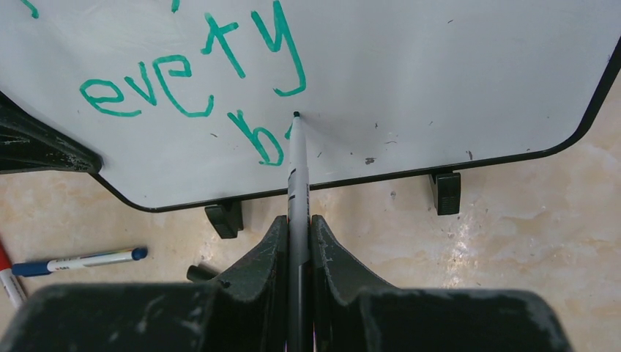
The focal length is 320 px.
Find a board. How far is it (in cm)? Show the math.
Position in the image: (428, 84)
Endpoints: (17, 104), (589, 104)
Size in pixels = 589 - 17 = 572 px
Real size ≈ 30.0 cm
Distance from the camera = focal length * real size / size in pixels = 320 * 30.0 / 572 = 16.8 cm
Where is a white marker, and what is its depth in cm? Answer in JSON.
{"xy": [300, 326], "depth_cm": 8.5}
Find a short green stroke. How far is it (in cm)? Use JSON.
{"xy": [283, 33], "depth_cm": 13.8}
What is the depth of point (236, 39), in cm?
14.1
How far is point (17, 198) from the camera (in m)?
0.305
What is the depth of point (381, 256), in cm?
22.3
